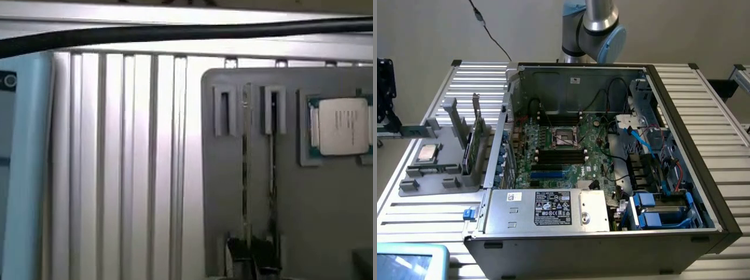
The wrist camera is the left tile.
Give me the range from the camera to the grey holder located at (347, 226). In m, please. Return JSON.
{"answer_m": 0.326}

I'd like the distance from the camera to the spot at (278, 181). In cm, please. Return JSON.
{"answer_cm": 32.5}

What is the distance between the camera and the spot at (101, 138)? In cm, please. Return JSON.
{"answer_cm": 33.5}

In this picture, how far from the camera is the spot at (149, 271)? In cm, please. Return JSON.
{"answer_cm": 34.1}

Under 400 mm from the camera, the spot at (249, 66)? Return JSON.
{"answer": true}

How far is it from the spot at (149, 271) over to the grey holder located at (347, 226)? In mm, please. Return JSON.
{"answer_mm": 161}

